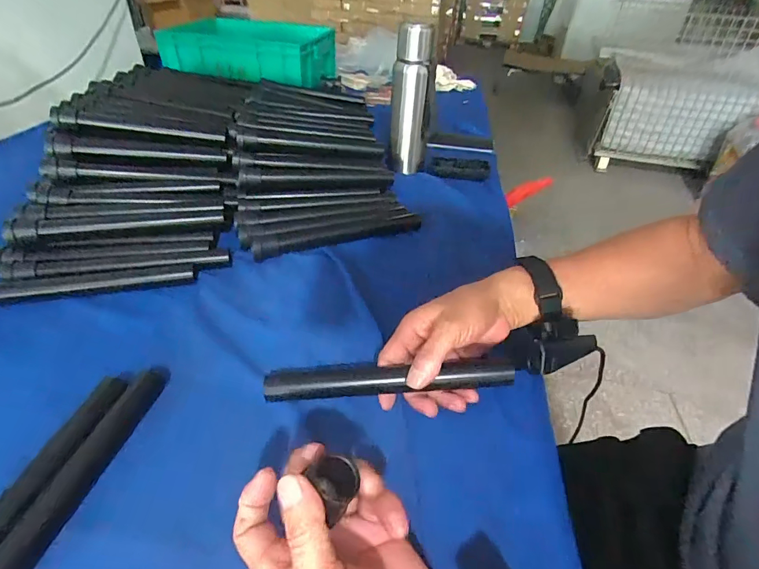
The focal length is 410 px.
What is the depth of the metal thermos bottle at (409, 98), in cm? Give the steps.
Opposite edges: (417, 22), (408, 174)
Physical size: about 27.3 cm
Size in pixels = sqrt((417 - 408)^2 + (174 - 22)^2) = 152 px
Distance = focal length * physical size / size in pixels = 410 * 27.3 / 152 = 73.6 cm
